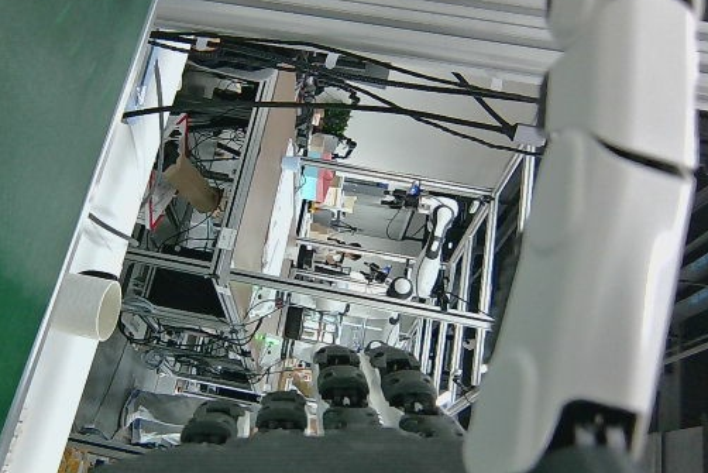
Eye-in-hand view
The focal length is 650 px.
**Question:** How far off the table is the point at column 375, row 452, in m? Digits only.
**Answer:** 0.129

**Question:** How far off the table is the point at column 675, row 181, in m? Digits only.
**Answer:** 0.157

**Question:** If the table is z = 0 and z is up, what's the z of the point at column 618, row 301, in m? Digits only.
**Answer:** 0.152

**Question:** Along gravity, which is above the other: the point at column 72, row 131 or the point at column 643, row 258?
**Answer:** point at column 643, row 258

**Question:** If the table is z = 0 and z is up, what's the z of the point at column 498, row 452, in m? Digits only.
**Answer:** 0.142

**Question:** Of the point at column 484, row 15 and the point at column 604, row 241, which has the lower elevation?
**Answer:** point at column 604, row 241

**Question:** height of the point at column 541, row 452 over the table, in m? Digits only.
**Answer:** 0.146

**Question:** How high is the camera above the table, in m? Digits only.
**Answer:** 0.113

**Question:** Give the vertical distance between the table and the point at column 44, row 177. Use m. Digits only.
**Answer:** 0.000

